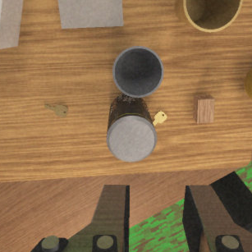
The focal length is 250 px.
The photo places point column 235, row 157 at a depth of 475 millimetres.
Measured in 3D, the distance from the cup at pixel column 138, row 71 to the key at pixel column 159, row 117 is 89 millimetres.
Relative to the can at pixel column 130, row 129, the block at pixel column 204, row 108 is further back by 92 millimetres.
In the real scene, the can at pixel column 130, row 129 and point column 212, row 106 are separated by 168 millimetres, point to point.
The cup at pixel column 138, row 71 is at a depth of 406 millimetres.
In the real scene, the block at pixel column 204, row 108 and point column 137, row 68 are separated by 128 millimetres, point to point.
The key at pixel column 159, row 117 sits 437 millimetres from the camera.
